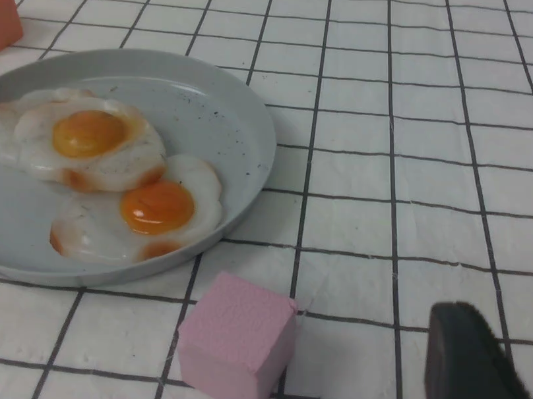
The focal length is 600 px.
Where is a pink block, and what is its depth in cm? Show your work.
Location: (238, 340)
Endpoints: (207, 393), (265, 288)
Span in the image = √((265 − 207)² + (393 − 288)²) = 120 px
Real span ≈ 4.7 cm
Depth = focal length × real span ÷ span in the image = 600 × 4.7 ÷ 120 = 23.5 cm
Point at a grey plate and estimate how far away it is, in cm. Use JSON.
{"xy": [234, 119], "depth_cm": 36.8}
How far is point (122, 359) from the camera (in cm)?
25.2
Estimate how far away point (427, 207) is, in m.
0.322
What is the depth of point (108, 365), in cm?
25.0
